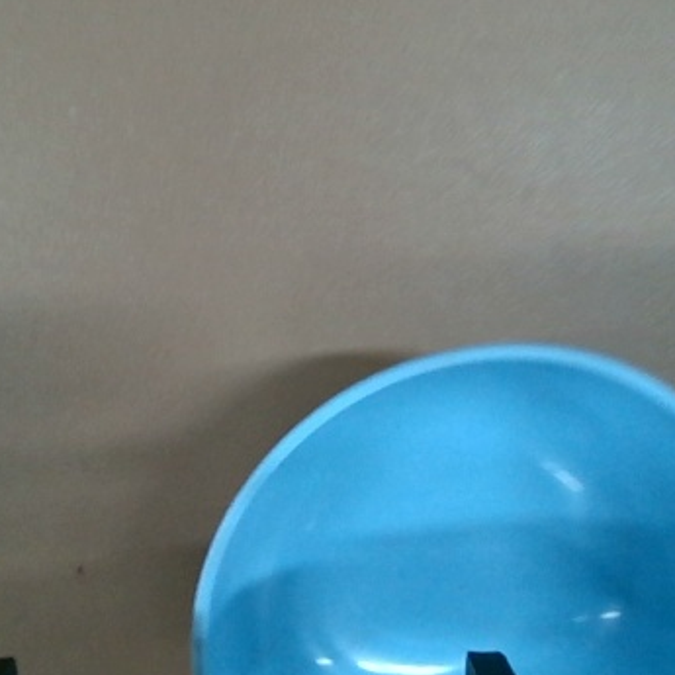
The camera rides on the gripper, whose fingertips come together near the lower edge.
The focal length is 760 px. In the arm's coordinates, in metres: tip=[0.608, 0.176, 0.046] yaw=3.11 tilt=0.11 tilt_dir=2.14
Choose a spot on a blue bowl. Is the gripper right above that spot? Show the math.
Blue bowl: at (533, 503)
Going straight down, the gripper lands at: (246, 620)
Error right in the picture ~ 0.081 m
Error up in the picture ~ 0.018 m
Picture right, in the arm's axes = (cos(yaw), sin(yaw)) = (cos(3.11), sin(3.11)) = (-1.000, 0.032)
Picture up, in the arm's axes = (-sin(yaw), cos(yaw)) = (-0.032, -1.000)
Move = error right * picture right + error up * picture up = 0.081 * (-1.000, 0.032) + 0.018 * (-0.032, -1.000) = (-0.082, -0.015) m
New position = tip + move = (0.608, 0.176) + (-0.082, -0.015) = (0.526, 0.161) m
Length of the move = sqrt((-0.082)**2 + (-0.015)**2) = 0.083 m
Lined up (within 0.02 m)? 0.083 >= 0.02, so no
